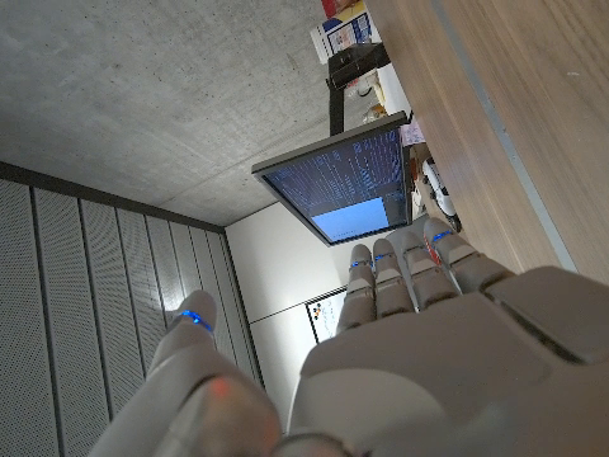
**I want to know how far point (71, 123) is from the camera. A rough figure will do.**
around 1.3 meters

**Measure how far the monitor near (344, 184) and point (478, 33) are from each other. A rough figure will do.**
around 0.5 meters

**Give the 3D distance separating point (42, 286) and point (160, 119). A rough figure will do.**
around 0.8 meters

